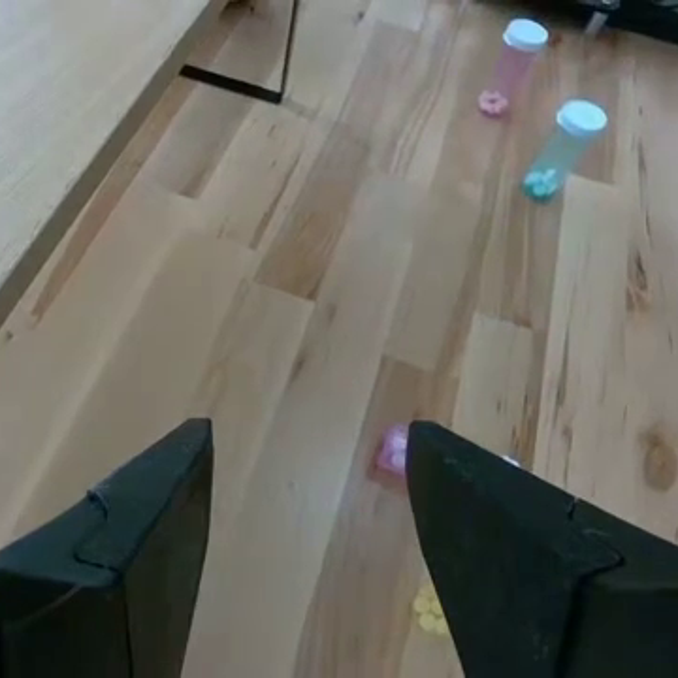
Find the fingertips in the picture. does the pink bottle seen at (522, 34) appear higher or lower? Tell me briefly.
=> The pink bottle seen at (522, 34) is higher in the picture.
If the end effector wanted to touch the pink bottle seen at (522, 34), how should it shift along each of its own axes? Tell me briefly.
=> Looks like 15.8 centimeters right, 11.1 centimeters up and 34.9 centimeters forward.
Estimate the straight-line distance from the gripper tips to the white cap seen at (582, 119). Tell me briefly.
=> The fingertips are 34.2 centimeters from the white cap seen at (582, 119).
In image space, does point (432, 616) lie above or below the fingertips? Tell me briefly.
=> In the picture, point (432, 616) is below the fingertips.
